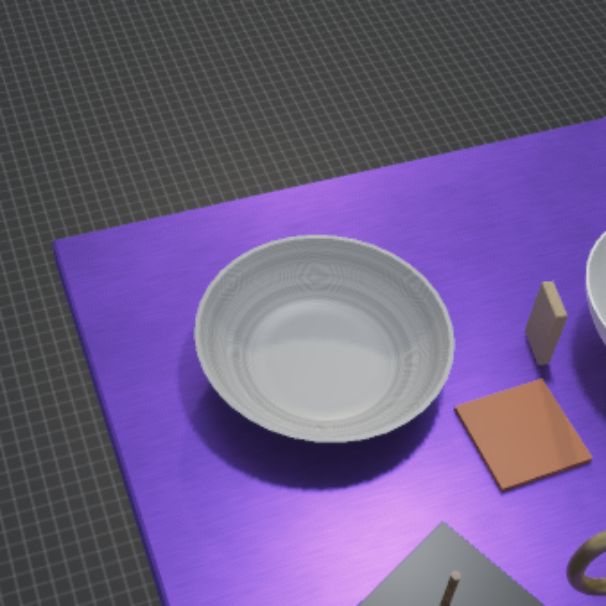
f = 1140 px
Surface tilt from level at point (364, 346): 0°
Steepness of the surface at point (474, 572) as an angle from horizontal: 0°
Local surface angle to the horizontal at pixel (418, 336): 40°
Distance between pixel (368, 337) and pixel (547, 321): 4.6 in
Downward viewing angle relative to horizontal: 51°
